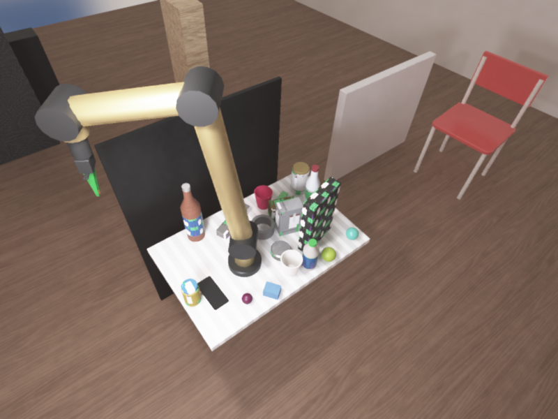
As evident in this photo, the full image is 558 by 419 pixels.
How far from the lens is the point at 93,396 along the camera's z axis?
5.983 feet

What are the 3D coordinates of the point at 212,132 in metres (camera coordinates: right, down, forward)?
(-0.176, -0.203, 0.988)

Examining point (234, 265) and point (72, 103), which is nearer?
point (72, 103)

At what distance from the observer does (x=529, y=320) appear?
216.8 cm

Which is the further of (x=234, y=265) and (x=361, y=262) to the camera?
(x=361, y=262)

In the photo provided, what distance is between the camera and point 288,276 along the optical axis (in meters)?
1.493

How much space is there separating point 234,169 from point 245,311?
1.863ft

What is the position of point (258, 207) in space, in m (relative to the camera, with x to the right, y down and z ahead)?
(-0.095, -0.008, 1.729)

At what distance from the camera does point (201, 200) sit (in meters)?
1.828

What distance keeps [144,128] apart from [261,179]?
2.528ft

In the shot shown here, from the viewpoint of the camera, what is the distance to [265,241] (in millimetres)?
1609

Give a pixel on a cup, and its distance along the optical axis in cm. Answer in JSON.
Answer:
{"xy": [263, 194], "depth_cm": 173.5}

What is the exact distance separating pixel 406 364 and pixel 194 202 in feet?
4.630

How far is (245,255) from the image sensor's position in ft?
4.550

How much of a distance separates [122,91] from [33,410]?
168.5 cm

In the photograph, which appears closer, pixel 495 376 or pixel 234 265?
pixel 234 265

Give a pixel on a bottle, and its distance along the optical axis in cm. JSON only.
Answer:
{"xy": [310, 255], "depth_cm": 143.6}

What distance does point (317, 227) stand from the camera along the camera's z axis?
149.6cm

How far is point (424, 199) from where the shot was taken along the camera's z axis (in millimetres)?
2766
